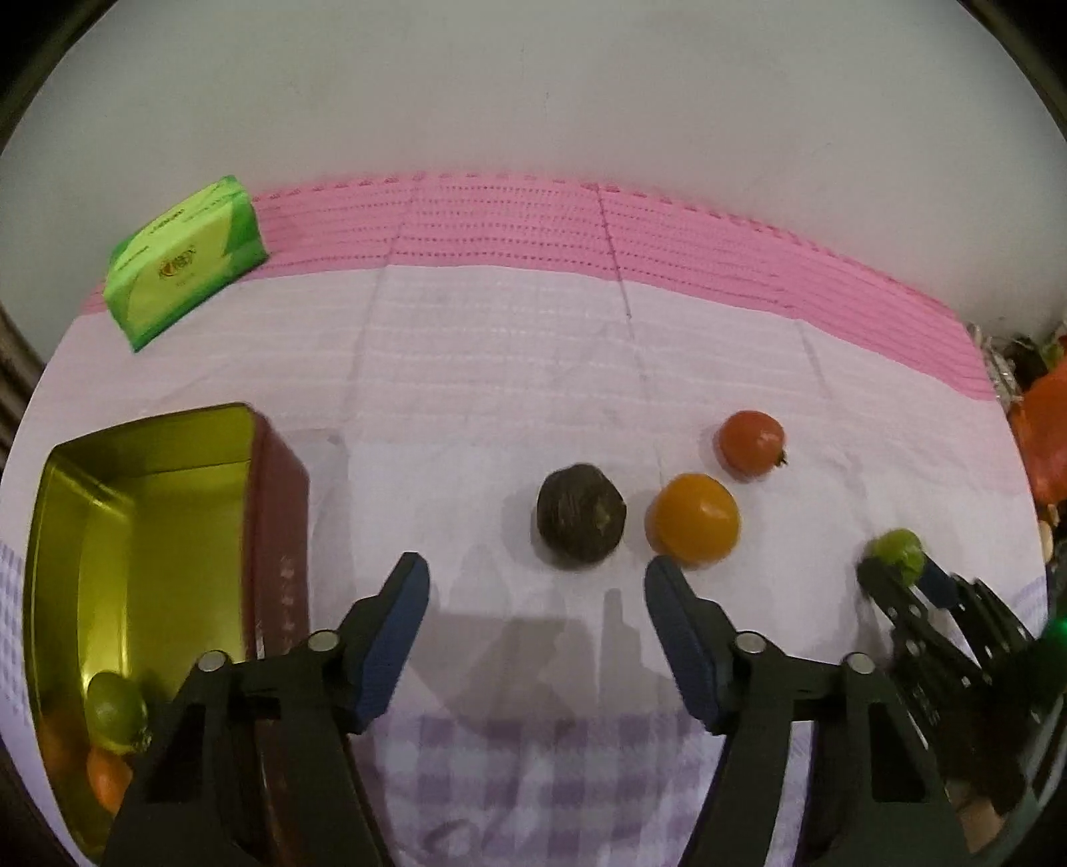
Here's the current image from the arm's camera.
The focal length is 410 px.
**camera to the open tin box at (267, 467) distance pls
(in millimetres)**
125 millimetres or so.

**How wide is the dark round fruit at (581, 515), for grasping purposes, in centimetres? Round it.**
Around 4 centimetres, I'd say.

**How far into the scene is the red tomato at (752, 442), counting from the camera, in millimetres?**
Somewhere near 173 millimetres.

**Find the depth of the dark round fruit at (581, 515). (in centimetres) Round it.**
The camera is 15 centimetres from the dark round fruit at (581, 515).

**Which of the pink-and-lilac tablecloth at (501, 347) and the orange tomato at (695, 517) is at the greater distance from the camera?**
The pink-and-lilac tablecloth is farther.

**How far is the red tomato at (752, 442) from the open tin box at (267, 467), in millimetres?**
The distance is about 204 millimetres.

